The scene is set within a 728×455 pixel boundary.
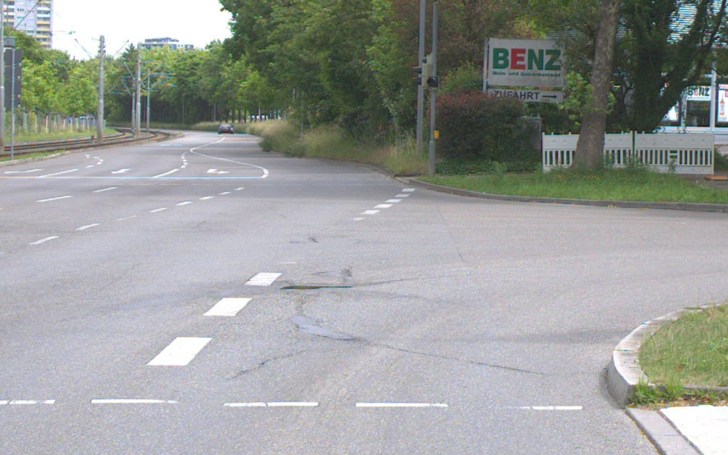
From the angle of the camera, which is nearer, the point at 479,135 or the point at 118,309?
the point at 118,309

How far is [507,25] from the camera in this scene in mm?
58998

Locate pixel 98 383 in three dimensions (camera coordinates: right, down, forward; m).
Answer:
(-1.53, 0.89, 12.12)

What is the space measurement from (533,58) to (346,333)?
40723 mm

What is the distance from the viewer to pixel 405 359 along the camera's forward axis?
44.1 ft

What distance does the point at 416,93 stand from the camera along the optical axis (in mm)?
62644

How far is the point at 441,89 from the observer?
51.3 meters

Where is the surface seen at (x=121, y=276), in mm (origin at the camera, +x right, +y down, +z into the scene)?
(-2291, 460, 19825)

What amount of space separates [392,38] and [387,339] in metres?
46.5

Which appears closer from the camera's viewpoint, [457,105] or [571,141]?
[571,141]

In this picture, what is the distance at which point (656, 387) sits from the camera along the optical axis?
11044mm

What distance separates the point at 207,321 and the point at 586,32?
40.4 metres

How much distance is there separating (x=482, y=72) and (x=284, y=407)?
4479cm

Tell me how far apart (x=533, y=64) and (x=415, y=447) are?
45638 millimetres

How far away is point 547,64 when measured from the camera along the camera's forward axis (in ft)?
181

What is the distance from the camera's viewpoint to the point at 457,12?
168ft

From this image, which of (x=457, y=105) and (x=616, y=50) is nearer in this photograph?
(x=616, y=50)

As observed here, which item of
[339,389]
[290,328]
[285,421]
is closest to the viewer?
[285,421]

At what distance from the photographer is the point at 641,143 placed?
49.2 m

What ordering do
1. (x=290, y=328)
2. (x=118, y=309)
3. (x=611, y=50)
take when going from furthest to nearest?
1. (x=611, y=50)
2. (x=118, y=309)
3. (x=290, y=328)

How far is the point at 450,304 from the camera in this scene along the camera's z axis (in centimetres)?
1756

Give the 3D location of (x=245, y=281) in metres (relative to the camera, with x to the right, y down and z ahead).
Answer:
(-1.09, 0.49, 19.24)

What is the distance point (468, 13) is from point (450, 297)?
42.5 meters
